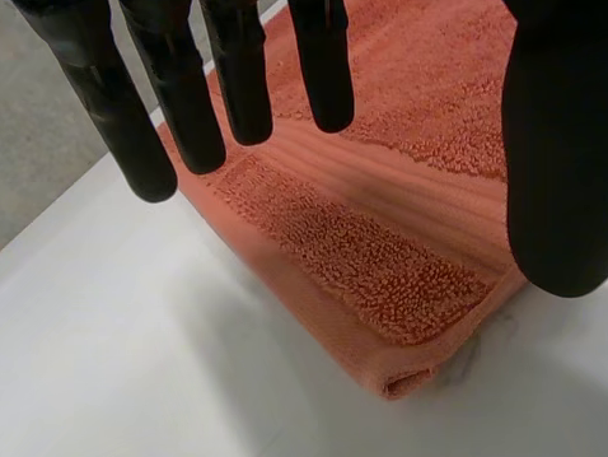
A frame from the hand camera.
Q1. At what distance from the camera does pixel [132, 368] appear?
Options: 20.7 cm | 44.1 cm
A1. 20.7 cm

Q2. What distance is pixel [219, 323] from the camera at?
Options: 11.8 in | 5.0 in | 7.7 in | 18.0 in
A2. 7.7 in

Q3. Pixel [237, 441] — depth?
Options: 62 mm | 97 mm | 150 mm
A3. 150 mm

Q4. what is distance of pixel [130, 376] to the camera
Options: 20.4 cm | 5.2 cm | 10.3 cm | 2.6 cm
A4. 20.4 cm

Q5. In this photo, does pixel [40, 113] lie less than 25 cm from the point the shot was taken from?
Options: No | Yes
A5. No

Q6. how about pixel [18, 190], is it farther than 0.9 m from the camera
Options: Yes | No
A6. No

